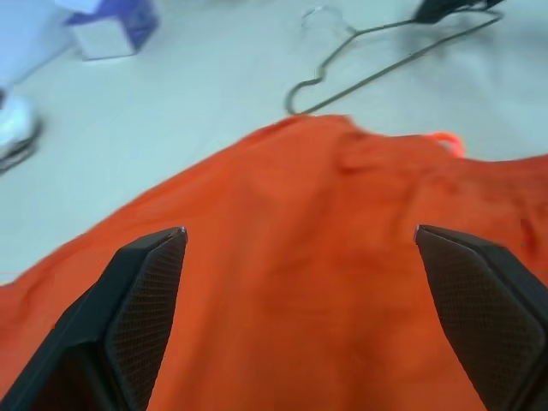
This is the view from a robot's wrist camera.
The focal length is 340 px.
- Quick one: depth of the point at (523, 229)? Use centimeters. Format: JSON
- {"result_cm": 20.7}
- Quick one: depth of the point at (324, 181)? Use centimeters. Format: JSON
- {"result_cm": 22.8}
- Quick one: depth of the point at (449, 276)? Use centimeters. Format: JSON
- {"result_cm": 8.6}
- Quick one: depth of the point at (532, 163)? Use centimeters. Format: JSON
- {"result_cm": 24.6}
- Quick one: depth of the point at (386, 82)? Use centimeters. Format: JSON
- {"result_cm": 36.9}
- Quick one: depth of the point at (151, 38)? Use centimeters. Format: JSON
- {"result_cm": 57.6}
